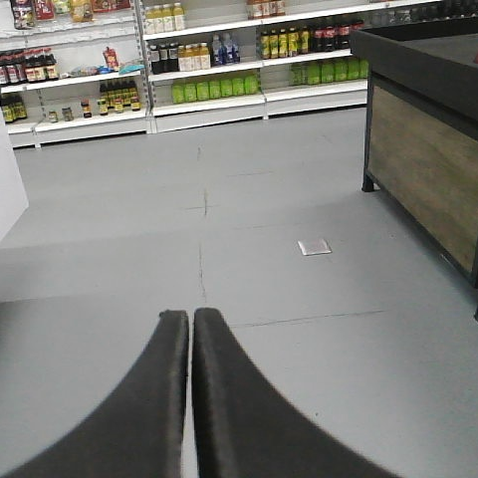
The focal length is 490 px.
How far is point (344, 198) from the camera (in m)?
2.406
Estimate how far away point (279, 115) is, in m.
3.903
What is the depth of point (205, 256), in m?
2.062
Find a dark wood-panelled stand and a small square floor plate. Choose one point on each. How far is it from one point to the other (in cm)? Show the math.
Dark wood-panelled stand: at (435, 151), depth ≈ 164.4 cm
Small square floor plate: at (316, 246), depth ≈ 202.2 cm
Offset in the image plane ≈ 44.3 cm
Depth offset = 202.2 - 164.4 = 37.8 cm
Total distance = sqrt(offset in the image plane^2 + depth offset^2) = sqrt(44.3^2 + 37.8^2) = 58.2 cm
